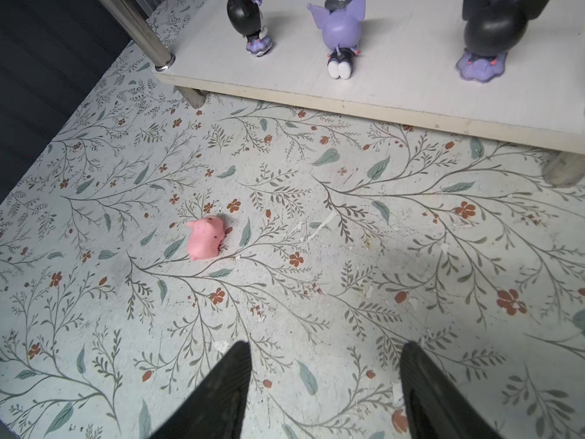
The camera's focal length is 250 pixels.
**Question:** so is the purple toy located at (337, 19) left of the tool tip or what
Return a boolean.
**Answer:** False

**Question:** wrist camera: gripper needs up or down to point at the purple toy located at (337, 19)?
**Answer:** Up

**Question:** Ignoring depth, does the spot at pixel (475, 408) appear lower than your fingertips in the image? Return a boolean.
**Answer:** True

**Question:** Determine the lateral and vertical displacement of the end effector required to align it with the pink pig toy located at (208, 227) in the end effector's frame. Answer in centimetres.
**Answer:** 11.8 cm left, then 3.9 cm down

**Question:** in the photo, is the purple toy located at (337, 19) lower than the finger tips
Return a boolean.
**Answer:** False

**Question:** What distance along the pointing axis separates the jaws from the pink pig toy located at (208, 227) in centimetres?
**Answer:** 16.0 cm

